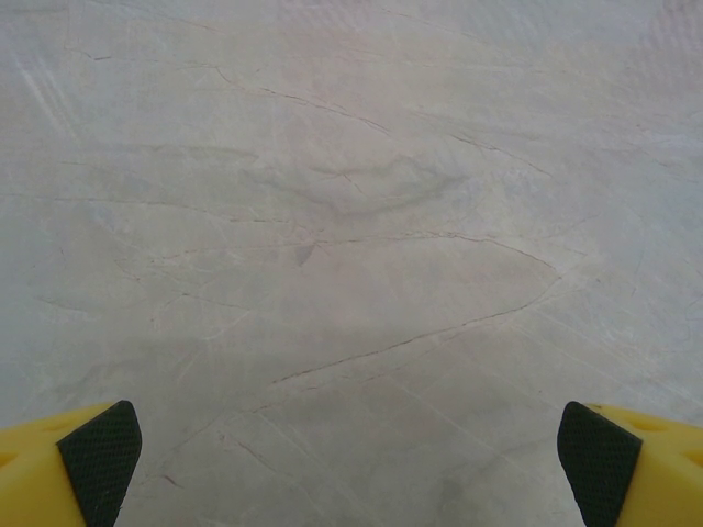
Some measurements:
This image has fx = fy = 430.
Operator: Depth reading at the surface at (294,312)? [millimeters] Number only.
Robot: 157
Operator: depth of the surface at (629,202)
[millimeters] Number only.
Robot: 197
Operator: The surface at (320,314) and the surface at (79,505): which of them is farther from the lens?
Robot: surface at (320,314)
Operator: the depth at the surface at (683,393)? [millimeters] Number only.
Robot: 146
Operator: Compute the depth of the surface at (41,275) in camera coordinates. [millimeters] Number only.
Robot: 161
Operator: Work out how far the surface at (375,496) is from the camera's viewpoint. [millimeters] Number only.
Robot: 125
